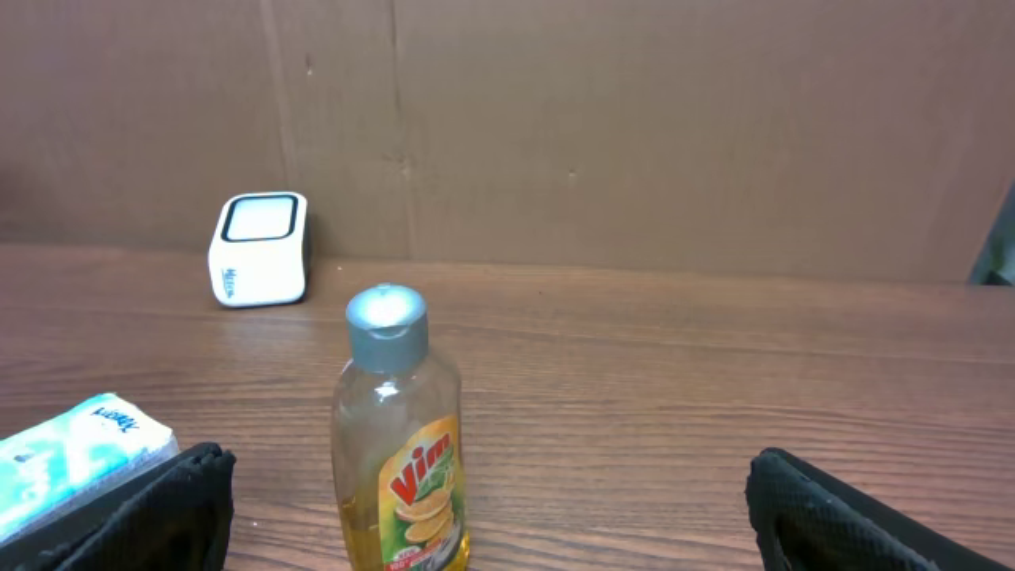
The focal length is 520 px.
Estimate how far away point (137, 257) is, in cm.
64.8
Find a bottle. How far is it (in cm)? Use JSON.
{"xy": [397, 435], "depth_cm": 20.6}
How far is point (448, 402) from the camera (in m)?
0.220
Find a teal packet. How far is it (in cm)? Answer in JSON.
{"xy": [92, 446], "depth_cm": 19.9}
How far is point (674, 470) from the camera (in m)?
0.334
